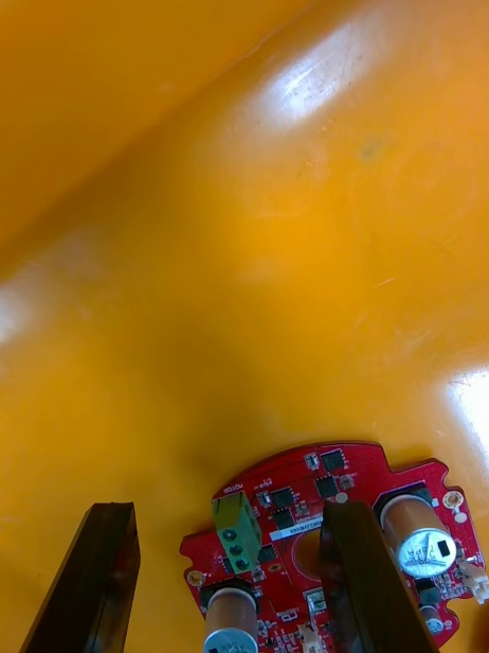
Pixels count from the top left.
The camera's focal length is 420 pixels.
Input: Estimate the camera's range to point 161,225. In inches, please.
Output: roughly 3.9 in
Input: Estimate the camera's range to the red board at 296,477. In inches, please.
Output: roughly 5.0 in
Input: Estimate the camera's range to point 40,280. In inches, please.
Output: roughly 4.0 in
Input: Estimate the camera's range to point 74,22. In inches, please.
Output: roughly 3.3 in
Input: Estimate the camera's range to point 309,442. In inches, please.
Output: roughly 4.9 in
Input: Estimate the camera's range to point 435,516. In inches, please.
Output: roughly 4.7 in
